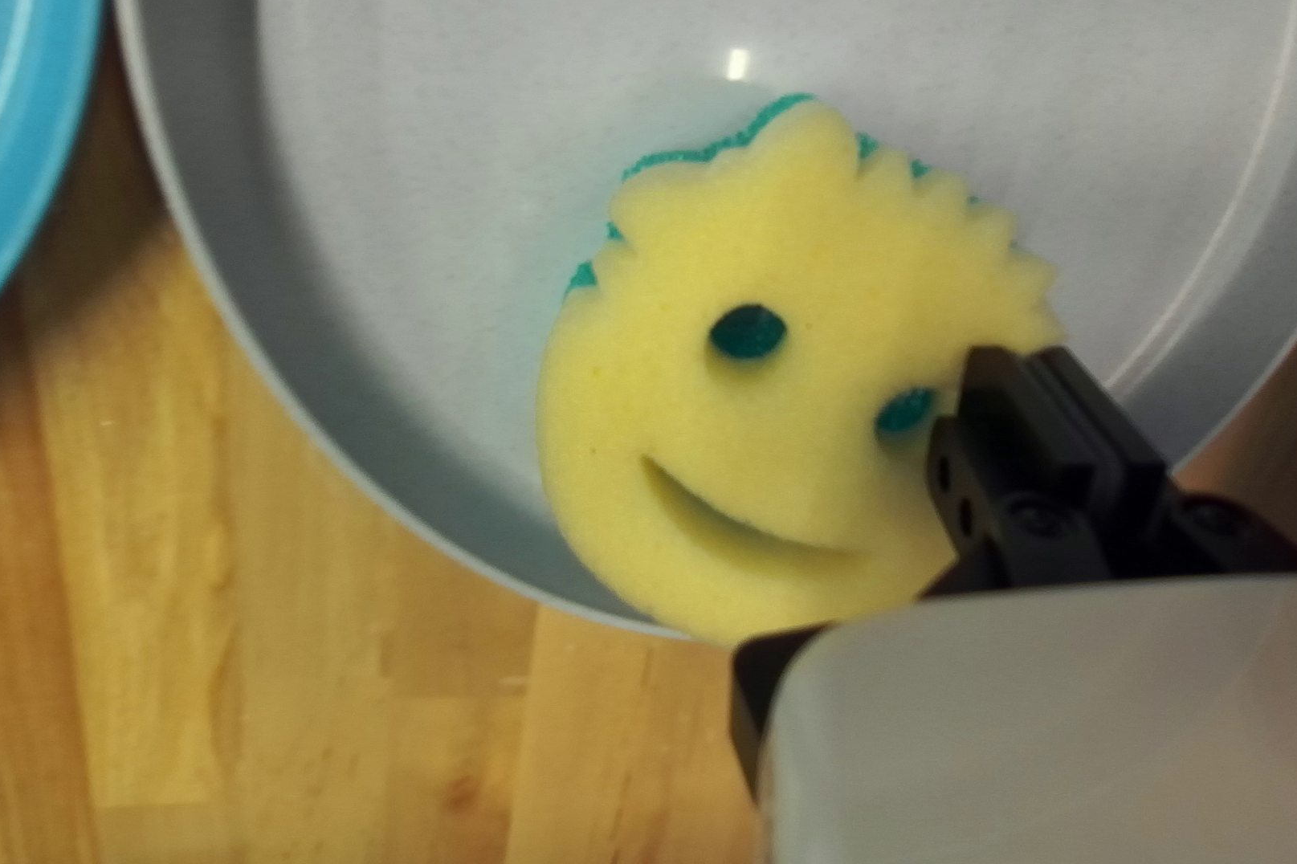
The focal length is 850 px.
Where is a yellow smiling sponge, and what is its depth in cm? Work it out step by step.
Location: (799, 281)
Edges: (660, 621), (895, 152)
Span in the image = sqrt((895 - 660)^2 + (621 - 152)^2) = 525 px
True span ≈ 9.6 cm
Depth = focal length * true span / span in the image = 850 * 9.6 / 525 = 15.5 cm
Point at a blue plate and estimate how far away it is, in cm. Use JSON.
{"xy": [1, 49], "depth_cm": 14.1}
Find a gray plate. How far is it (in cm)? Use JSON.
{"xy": [397, 136], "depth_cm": 16.1}
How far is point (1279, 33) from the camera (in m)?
0.192
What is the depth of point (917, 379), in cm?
15.3
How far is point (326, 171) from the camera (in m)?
0.160
